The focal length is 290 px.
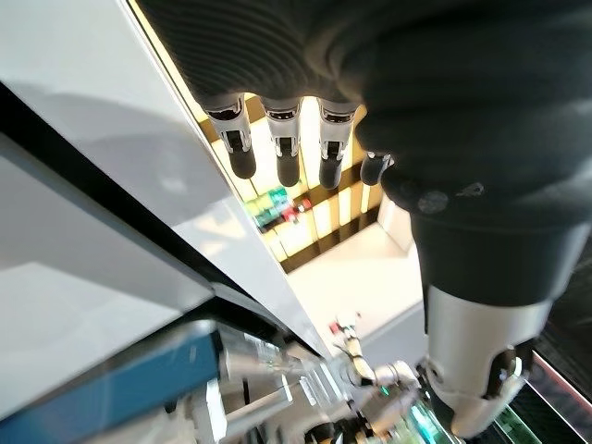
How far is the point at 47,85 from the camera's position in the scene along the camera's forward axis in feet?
0.350

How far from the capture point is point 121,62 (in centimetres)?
11.3

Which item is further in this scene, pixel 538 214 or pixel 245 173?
pixel 245 173

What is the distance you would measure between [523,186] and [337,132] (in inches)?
4.15

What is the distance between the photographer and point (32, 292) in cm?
20.3

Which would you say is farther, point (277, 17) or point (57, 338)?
point (57, 338)

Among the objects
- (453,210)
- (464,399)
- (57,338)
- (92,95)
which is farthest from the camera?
(57,338)

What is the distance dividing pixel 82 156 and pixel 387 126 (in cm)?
16.8

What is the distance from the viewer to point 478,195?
0.068 m

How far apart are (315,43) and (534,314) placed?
10.2cm

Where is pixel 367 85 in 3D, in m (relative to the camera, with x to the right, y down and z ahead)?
(0.014, -0.034, 0.064)

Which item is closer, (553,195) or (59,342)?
(553,195)

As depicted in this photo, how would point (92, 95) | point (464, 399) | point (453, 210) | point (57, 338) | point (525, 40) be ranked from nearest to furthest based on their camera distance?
point (525, 40)
point (453, 210)
point (92, 95)
point (464, 399)
point (57, 338)

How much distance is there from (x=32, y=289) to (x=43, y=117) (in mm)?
142

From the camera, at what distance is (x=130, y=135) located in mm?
137

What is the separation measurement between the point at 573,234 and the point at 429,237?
0.032 m

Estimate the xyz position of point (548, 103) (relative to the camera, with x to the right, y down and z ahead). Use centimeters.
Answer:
(4.5, -2.5, 5.3)

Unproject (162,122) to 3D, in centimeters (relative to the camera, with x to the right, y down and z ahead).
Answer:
(-6.7, -5.5, 13.8)

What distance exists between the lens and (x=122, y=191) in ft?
0.606

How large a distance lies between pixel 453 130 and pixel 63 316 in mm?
301

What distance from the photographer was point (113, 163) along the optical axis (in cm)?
14.3

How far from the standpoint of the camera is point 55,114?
0.115 meters

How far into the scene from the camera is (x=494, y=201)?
67 mm
